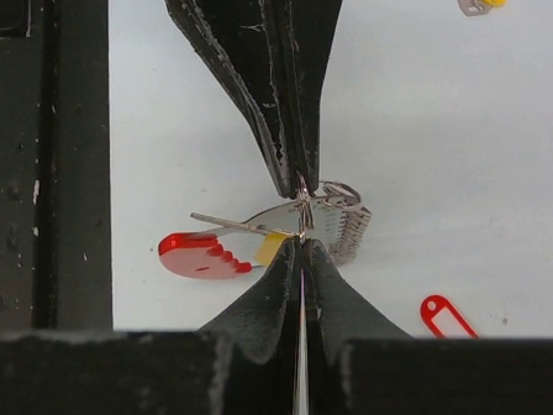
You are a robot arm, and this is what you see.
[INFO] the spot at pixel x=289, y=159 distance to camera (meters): 0.151
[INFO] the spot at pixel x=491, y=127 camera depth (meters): 0.352
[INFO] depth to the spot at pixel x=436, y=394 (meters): 0.032
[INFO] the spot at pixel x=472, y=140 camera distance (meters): 0.347
